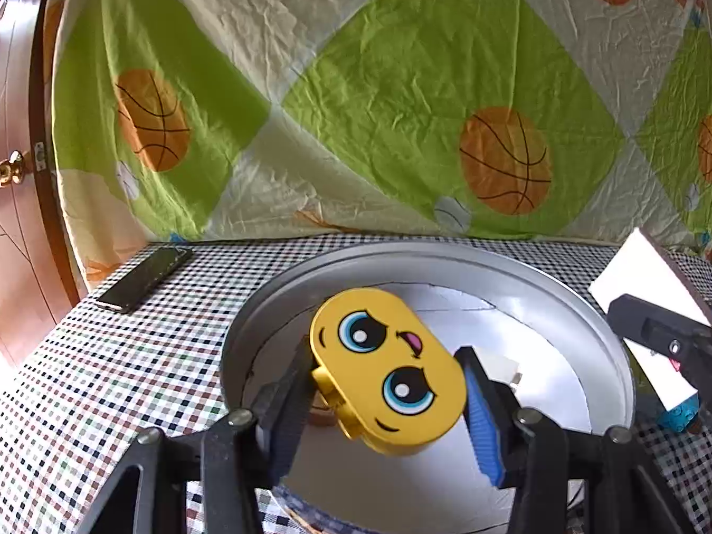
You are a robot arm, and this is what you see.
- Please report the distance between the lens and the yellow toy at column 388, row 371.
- Roughly 0.102 m
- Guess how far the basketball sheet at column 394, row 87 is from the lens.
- Roughly 0.359 m
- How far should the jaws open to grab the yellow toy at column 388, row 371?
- Roughly 0.044 m
